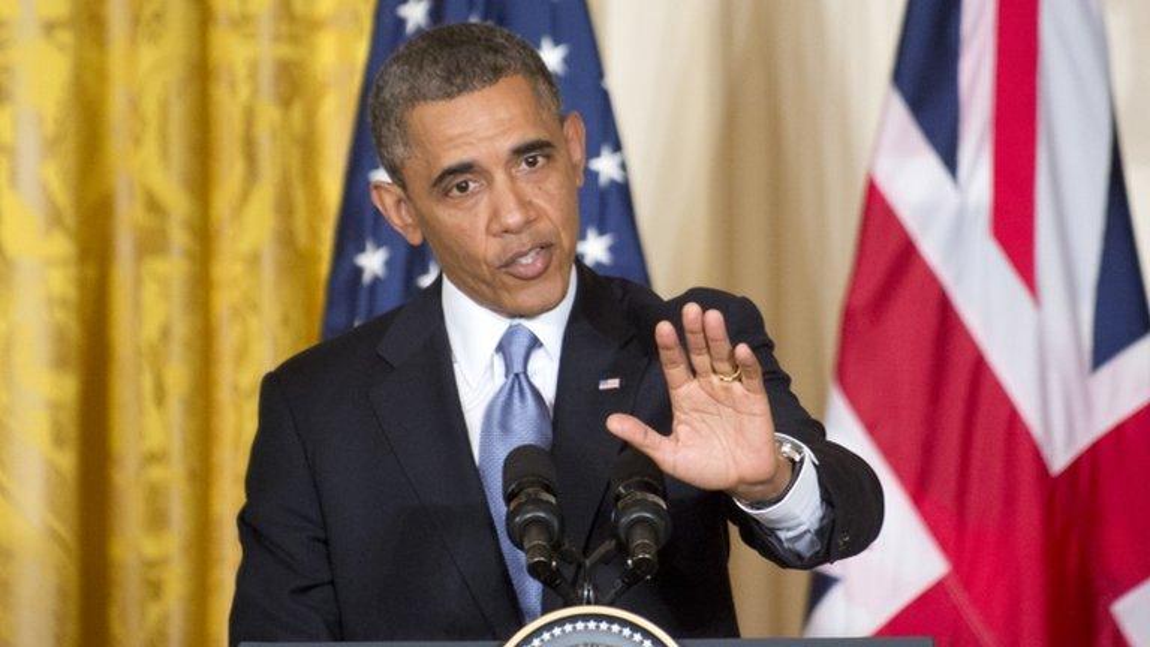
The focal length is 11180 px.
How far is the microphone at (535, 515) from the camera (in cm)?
835.1
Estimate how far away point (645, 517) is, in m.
8.35
